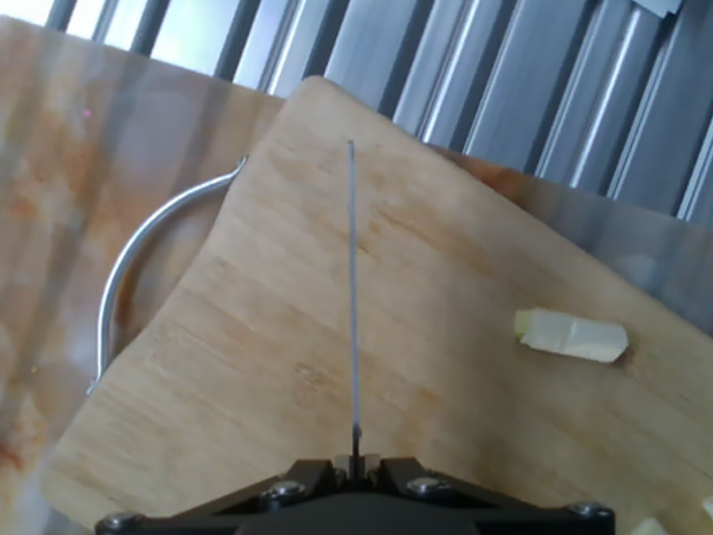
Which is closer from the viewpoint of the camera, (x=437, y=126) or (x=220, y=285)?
(x=220, y=285)

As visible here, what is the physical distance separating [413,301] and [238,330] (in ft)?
0.27

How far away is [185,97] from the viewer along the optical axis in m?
0.35

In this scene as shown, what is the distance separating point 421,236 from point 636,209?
0.382 feet

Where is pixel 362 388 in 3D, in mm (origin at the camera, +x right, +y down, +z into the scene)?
(3, 58, 346)

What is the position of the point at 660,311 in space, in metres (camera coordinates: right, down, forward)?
(0.149, 0.021, 0.357)

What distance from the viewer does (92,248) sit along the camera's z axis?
13.83 inches

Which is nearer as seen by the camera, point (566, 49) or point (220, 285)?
point (220, 285)

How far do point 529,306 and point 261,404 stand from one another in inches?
5.38

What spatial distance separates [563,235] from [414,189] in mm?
84

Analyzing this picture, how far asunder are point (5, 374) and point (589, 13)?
0.34 m

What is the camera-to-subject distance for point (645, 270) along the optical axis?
37.3 centimetres

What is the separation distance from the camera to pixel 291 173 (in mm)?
340

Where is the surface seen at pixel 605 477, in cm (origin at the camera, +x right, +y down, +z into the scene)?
(12.2, 10.3, 35.7)

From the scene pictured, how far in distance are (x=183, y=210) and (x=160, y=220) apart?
0.01 m

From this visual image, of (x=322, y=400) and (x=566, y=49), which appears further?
(x=566, y=49)

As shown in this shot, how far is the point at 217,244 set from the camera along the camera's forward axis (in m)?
0.34

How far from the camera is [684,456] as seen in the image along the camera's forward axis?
0.36 meters

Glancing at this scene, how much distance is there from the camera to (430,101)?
1.193 feet

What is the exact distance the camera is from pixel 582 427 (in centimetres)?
35.5

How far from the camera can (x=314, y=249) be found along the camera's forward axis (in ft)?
1.12
